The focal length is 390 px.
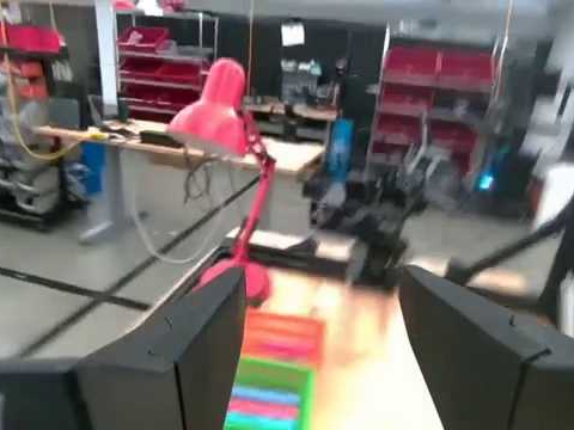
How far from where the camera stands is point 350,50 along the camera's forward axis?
14.003 feet

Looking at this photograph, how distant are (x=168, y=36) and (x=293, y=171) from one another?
380.8cm

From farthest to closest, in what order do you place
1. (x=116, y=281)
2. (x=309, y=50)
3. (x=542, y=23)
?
(x=309, y=50)
(x=542, y=23)
(x=116, y=281)

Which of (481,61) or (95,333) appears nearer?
(95,333)

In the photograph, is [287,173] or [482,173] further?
[482,173]

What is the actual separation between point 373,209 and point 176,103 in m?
4.680

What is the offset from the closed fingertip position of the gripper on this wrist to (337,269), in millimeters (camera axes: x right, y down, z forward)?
(108, 108, 798)

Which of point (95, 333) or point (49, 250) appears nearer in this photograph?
point (95, 333)

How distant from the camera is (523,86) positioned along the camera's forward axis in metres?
3.598

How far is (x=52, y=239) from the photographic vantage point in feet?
9.093

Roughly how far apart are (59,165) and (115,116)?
60.9 centimetres

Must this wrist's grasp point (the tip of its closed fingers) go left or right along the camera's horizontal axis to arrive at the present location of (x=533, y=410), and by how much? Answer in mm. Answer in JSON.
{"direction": "right", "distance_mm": 25}

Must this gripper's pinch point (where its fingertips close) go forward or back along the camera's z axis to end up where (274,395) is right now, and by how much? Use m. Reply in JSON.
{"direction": "forward", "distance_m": 0.428}

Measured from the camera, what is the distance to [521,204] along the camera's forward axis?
12.050ft

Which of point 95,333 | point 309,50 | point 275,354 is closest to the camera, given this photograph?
point 275,354

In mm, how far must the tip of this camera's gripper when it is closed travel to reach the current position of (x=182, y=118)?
482

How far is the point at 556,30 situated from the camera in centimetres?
358.9

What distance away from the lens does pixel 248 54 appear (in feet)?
15.680

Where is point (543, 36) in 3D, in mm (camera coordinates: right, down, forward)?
(2437, -1698, 3626)

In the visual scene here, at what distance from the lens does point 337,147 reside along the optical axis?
168.39 inches

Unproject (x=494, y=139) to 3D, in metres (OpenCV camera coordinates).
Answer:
(2.000, -0.732, 3.694)

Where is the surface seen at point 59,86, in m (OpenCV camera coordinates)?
(-1.475, -0.833, 2.511)

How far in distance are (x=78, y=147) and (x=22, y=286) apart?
1344 millimetres

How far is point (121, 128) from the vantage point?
2541mm

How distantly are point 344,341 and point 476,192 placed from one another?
11.843ft

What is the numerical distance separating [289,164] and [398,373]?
5.328 ft

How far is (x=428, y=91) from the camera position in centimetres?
394.7
